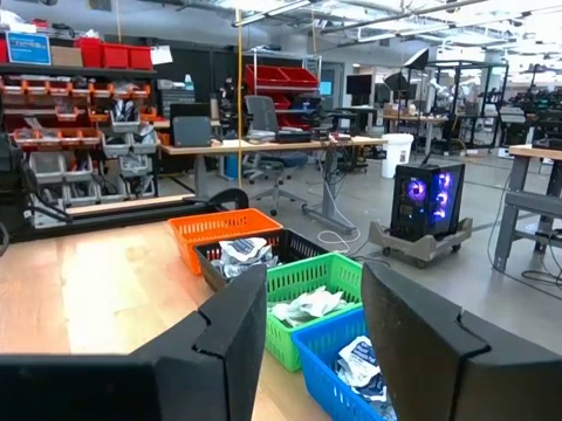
how far is it the spot at pixel (425, 222) to the spot at pixel (446, 343)
Give it in metres.
Approx. 2.38 m.

how far is it the spot at pixel (368, 50) to the spot at pixel (12, 26)
Give it in metres.
Approx. 3.88 m.

how far is it the spot at pixel (357, 209) to the spot at pixel (210, 345)
Give it in metres.
Approx. 3.31 m.

how much behind the spot at pixel (210, 345) is the spot at pixel (368, 50)
Give it in metres.
Approx. 4.90 m.

Am I right that the spot at pixel (12, 26) is closer to the camera than the spot at pixel (446, 343), or not?
No.

is the spot at pixel (357, 209) behind the spot at pixel (425, 222) depth-wise
Yes.

Find the distance between the spot at pixel (287, 35) and the camera. Give it in metres.
Approx. 4.86 m.

